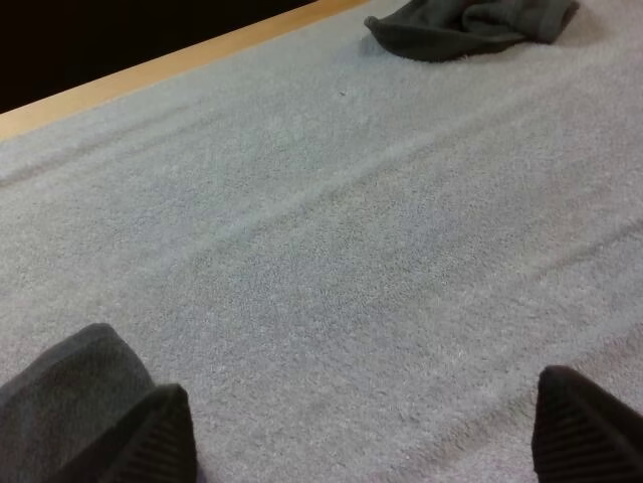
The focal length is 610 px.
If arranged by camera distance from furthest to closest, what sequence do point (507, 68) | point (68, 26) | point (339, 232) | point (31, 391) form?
point (68, 26) > point (507, 68) > point (339, 232) > point (31, 391)

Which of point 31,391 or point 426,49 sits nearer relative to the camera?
point 31,391

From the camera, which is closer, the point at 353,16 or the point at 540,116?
the point at 540,116

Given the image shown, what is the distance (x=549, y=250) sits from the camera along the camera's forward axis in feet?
1.300

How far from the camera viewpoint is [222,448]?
32.0 centimetres

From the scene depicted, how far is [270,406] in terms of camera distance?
0.339 metres

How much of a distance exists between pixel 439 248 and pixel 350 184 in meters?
0.091

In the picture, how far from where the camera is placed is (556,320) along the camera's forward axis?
1.175ft

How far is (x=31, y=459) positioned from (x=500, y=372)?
0.246 meters

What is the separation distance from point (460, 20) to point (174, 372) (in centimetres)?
39.4

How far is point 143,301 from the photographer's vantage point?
1.293ft

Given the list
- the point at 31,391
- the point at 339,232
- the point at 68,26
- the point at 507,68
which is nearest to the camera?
the point at 31,391

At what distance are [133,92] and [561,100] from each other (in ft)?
1.225

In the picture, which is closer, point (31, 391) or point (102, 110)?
point (31, 391)

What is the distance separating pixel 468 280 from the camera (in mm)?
386

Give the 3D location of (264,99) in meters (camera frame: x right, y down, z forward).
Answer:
(-0.061, -0.134, 0.538)

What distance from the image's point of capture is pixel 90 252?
0.431 metres

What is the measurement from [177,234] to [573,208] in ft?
0.903

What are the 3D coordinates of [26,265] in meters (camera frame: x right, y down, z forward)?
(-0.214, 0.009, 0.429)

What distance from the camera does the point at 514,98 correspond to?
506mm

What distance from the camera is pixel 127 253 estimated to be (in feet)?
1.404

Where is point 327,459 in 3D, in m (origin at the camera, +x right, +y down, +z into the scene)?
(-0.004, 0.107, 0.318)

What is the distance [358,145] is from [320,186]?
2.12 inches
